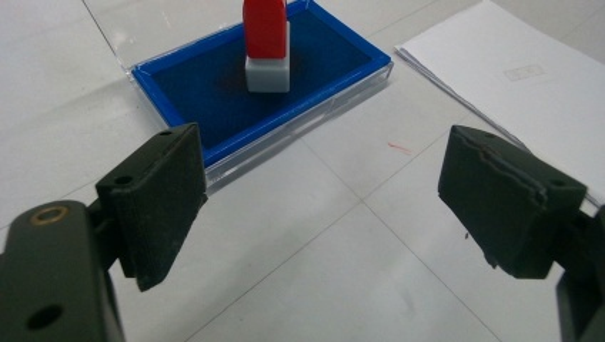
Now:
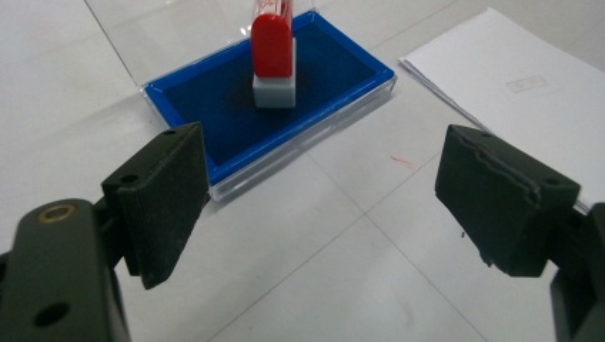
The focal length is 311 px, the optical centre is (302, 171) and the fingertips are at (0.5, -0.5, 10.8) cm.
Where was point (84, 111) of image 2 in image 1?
[67, 96]
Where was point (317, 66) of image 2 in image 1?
[312, 52]
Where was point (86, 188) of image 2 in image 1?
[67, 175]
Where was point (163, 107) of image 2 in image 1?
[151, 91]
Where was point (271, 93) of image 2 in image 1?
[265, 77]
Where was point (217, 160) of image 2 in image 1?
[207, 144]
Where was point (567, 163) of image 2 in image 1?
[566, 152]
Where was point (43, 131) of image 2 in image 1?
[22, 116]
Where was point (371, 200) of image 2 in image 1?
[368, 187]
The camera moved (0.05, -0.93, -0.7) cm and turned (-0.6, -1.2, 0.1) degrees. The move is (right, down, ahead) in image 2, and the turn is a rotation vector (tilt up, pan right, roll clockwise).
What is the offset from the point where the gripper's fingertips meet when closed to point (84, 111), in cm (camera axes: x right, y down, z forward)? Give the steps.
Same point in image 1: (67, 96)
Lens distortion: small
Corrected for the turn = (67, 96) rotated by (0.6, 1.2, -0.1) degrees = (76, 94)
Shift in y = 94 - 111 = -17 px
Pixels from centre = 94 - 171 = -77 px
Depth = (focal length × move down - pixels from centre × move ahead) / shift = (311 × (-0.93) - (-77) × (-0.7)) / (-17) = (-289.23 - 53.9) / (-17) = -343.13 / (-17) = 20.2 cm
Right of the camera = (x - centre x) × depth / focal length = (84 - 302) × 20.2 / 311 = -14.2 cm
Down from the camera = (y - centre y) × depth / focal length = (111 - 171) × 20.2 / 311 = -3.9 cm
From the fingertips = (right, down, depth) - fingertips = (-14.2, -3.9, 20.2) - (0.5, -0.5, 10.8) = (-14.7, -3.4, 9.4) cm
Is that point where the fingertips would close? no
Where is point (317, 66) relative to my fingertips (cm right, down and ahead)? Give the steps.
Same point in image 1: (312, 52)
Lens distortion: small
Corrected for the turn = (312, 52) rotated by (0.6, 1.2, -0.1) degrees = (318, 48)
Shift in y = 48 - 66 = -18 px
Pixels from centre = 48 - 171 = -123 px
Depth = (focal length × move down - pixels from centre × move ahead) / shift = (311 × (-0.93) - (-123) × (-0.7)) / (-18) = (-289.23 - 86.1) / (-18) = -375.33 / (-18) = 20.9 cm
Right of the camera = (x - centre x) × depth / focal length = (317 - 302) × 20.9 / 311 = 1.0 cm
Down from the camera = (y - centre y) × depth / focal length = (66 - 171) × 20.9 / 311 = -7.1 cm
From the fingertips = (right, down, depth) - fingertips = (1.0, -7.1, 20.9) - (0.5, -0.5, 10.8) = (0.5, -6.6, 10.1) cm
Is that point where the fingertips would close? no
